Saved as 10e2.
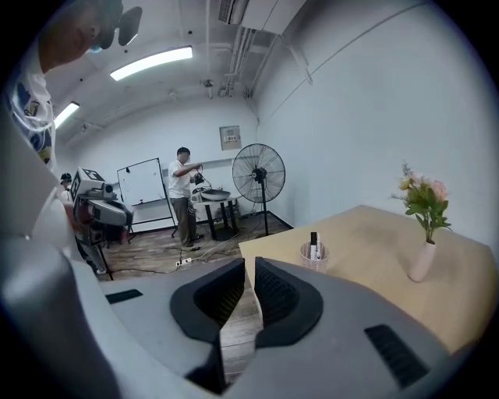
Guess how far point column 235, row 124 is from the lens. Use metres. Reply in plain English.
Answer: About 2.50 m from the camera.
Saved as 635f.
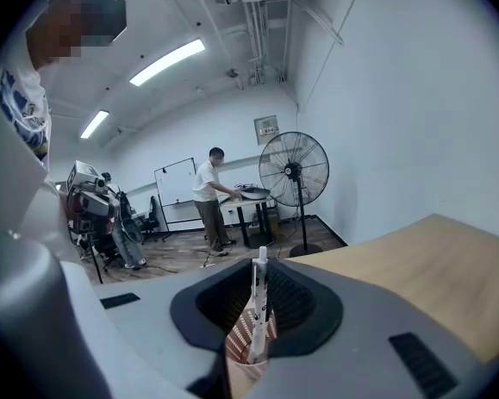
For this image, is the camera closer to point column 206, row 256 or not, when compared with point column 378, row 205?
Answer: No
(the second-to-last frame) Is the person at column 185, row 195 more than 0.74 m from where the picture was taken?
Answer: Yes
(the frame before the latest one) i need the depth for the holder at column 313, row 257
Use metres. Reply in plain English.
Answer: 0.29 m.
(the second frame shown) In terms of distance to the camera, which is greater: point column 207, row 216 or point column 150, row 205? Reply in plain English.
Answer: Point column 150, row 205 sits farther back.
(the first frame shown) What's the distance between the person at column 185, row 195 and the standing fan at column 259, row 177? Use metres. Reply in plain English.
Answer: 1.19 m or so.
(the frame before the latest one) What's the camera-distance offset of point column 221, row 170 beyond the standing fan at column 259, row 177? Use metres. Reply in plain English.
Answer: Approximately 1.07 m.
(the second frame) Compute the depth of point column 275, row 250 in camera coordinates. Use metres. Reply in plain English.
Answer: About 1.76 m.
